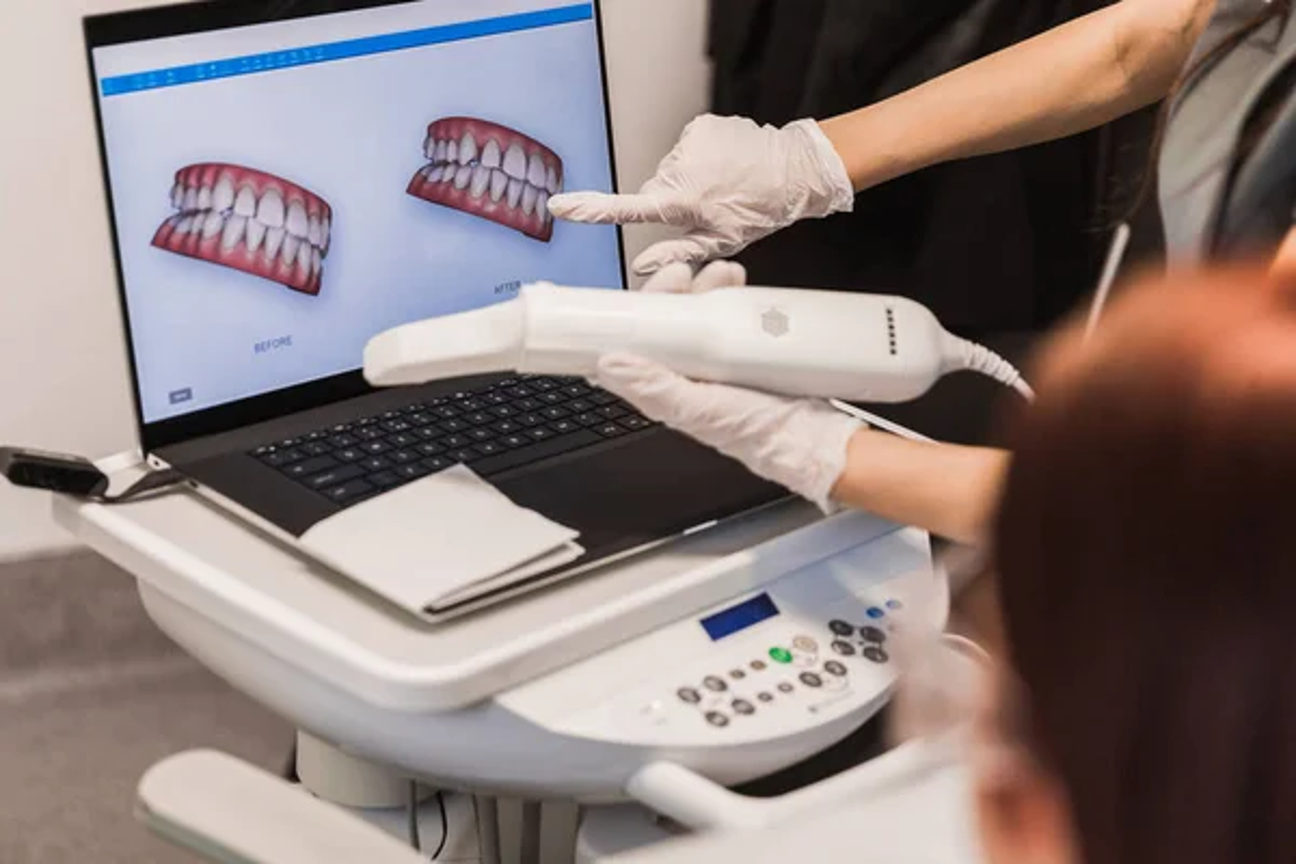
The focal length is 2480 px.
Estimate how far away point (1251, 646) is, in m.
0.849
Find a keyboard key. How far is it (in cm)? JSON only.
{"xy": [536, 452], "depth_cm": 140.0}
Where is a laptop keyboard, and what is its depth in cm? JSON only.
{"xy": [454, 437], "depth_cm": 140.2}
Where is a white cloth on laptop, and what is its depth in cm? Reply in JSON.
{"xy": [441, 543], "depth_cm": 127.7}
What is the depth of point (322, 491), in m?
1.336
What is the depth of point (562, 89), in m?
1.505
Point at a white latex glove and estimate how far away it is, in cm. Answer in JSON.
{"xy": [724, 189], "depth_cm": 144.7}
